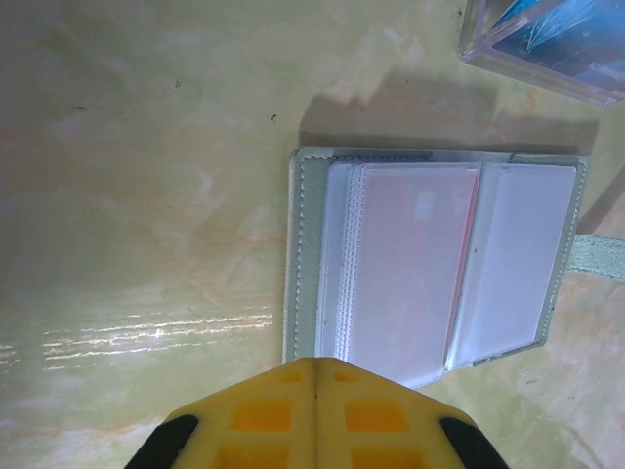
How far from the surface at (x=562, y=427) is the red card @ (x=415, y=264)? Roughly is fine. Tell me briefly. 226 millimeters or so.
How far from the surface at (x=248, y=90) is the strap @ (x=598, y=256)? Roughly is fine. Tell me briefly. 204 millimeters or so.
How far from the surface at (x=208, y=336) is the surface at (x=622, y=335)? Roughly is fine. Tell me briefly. 300 millimeters or so.
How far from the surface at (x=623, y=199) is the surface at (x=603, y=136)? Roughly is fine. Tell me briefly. 52 millimeters or so.
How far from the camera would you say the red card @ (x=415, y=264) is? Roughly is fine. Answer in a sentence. I'd estimate 146 millimeters.
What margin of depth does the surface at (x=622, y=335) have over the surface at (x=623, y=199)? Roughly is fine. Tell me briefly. 51 millimeters more distance.
